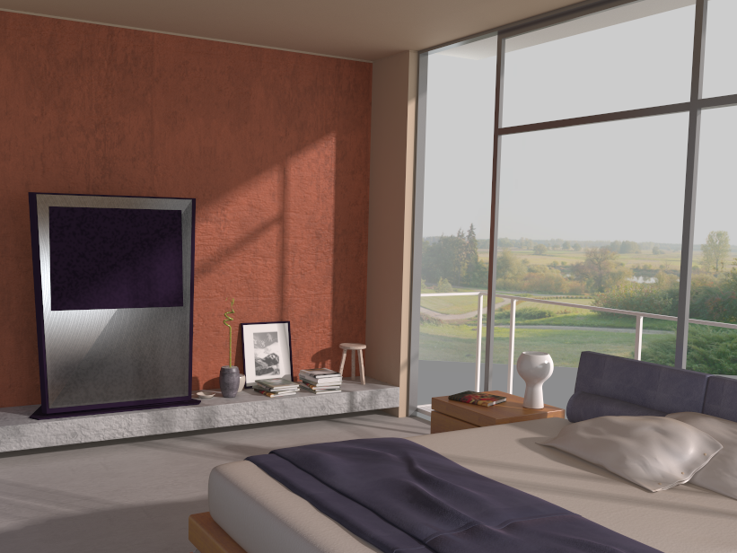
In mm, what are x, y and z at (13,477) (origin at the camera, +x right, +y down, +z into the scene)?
(-2301, 1299, 5037)

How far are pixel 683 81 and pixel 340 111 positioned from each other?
18307 mm

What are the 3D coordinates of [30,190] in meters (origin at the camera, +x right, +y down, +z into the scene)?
(-2.49, -0.63, 5.78)

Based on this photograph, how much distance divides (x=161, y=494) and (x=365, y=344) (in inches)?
117

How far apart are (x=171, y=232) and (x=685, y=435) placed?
3.86m

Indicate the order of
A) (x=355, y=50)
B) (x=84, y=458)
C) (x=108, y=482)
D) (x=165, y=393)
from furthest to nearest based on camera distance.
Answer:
(x=355, y=50) → (x=165, y=393) → (x=84, y=458) → (x=108, y=482)

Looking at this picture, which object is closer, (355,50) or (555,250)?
(355,50)

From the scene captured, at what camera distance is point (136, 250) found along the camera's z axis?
5813mm

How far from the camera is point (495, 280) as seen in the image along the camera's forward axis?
6143 millimetres

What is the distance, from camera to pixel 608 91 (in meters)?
22.9

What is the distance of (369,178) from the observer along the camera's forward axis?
24.1 ft

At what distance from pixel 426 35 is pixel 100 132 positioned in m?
2.62

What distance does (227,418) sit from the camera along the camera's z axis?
20.1 feet

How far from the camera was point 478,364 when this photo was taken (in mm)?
7424

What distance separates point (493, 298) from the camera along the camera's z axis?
6.15 metres

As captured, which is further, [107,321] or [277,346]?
[277,346]

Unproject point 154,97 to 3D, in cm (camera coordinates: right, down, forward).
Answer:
(-168, -141, 623)

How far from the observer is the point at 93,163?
6013mm

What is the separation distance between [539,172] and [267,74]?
57.5 feet

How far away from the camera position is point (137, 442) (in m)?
5.94

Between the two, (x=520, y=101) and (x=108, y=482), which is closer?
(x=108, y=482)

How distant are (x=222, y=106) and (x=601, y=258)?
18426 millimetres

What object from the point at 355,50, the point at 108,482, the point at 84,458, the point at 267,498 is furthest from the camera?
the point at 355,50
